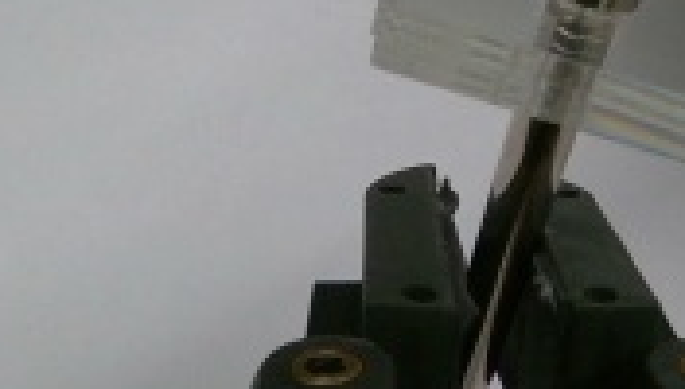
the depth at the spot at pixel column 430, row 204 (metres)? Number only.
0.101
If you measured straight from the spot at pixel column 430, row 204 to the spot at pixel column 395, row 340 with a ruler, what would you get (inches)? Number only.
1.0
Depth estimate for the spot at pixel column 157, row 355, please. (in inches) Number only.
6.5
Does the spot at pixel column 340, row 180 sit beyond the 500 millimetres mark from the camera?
no
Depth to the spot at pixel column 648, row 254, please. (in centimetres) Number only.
19.1
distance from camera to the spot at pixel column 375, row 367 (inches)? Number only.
2.8
